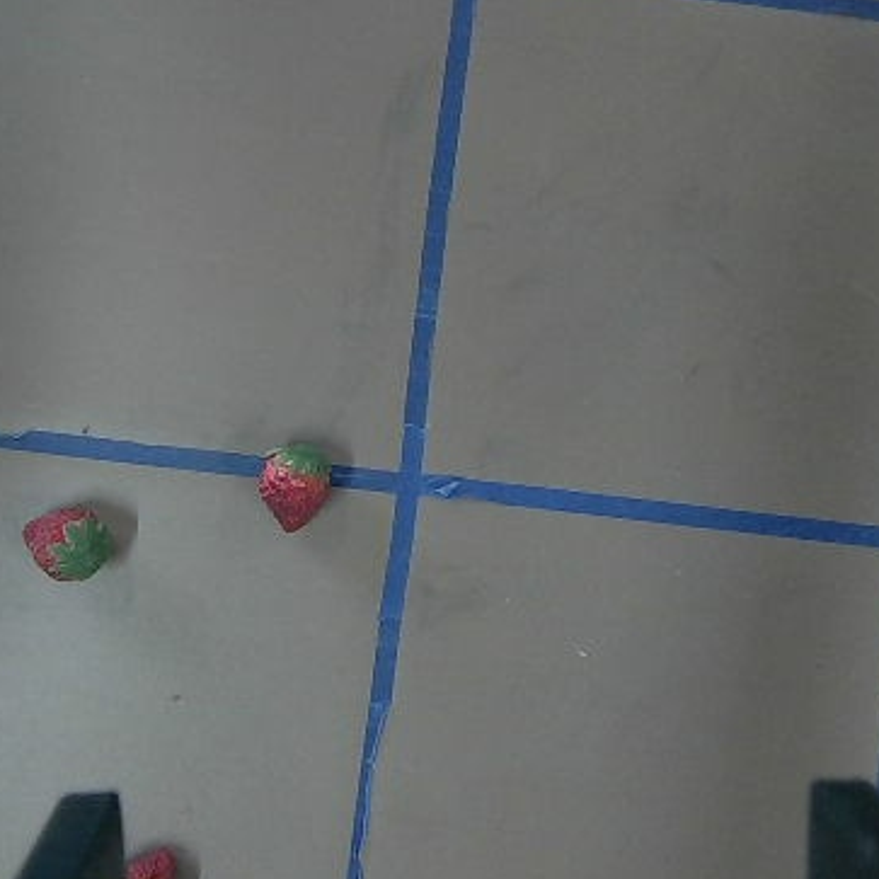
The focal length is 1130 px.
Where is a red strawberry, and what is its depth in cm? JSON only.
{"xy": [299, 470], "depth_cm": 48.2}
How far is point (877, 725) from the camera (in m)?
0.52
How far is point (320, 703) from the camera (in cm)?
51.4
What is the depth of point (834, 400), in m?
0.51
